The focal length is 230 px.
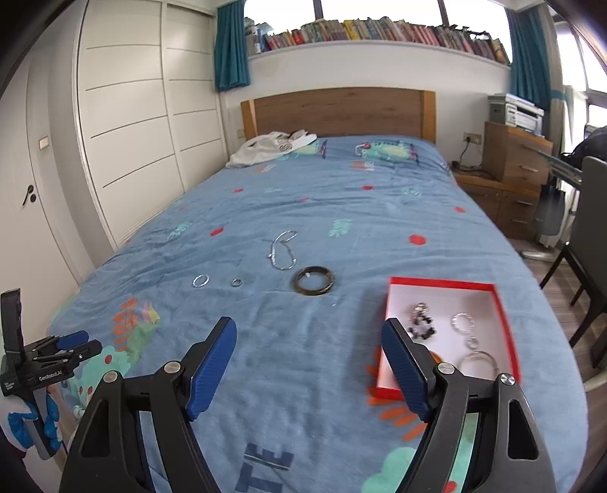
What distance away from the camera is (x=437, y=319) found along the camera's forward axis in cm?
33.7

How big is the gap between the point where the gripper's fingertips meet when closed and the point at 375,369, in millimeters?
214

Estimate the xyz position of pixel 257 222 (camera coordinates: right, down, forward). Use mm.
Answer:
(-153, -107, 675)

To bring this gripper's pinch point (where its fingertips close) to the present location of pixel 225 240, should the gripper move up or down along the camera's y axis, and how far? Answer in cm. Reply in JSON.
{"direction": "up", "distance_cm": 8.5}

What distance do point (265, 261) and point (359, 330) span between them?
0.259m

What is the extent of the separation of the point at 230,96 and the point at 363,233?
1973 mm

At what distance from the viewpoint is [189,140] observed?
4.802 ft

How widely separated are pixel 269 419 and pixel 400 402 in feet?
0.547

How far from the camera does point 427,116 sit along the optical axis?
1.343m

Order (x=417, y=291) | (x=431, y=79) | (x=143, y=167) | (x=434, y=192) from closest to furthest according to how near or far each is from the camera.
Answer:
(x=417, y=291)
(x=434, y=192)
(x=143, y=167)
(x=431, y=79)

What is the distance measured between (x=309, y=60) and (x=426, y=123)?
1.036m

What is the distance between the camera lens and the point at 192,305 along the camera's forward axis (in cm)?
42.1

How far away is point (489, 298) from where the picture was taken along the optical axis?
1.063 ft

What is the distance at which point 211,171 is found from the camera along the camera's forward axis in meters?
1.807

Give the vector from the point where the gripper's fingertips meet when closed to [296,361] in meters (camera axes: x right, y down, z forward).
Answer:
(-0.019, 0.108, 0.177)

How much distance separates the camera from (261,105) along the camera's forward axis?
5.338 feet

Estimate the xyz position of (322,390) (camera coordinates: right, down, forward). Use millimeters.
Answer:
(17, 170, 268)

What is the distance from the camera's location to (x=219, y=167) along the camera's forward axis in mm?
1907

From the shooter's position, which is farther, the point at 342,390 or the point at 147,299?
the point at 147,299

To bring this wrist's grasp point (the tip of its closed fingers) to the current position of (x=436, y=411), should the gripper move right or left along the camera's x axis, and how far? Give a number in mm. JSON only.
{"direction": "right", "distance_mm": 38}

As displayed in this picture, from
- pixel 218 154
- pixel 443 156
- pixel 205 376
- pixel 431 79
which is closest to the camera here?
pixel 205 376

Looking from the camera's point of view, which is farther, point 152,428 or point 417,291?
point 417,291

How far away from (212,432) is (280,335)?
0.606 feet

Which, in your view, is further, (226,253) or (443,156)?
(443,156)

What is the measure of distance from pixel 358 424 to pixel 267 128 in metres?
2.028

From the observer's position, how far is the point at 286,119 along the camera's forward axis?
165.2 centimetres

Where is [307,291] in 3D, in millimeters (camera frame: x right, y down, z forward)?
(-3, 58, 420)
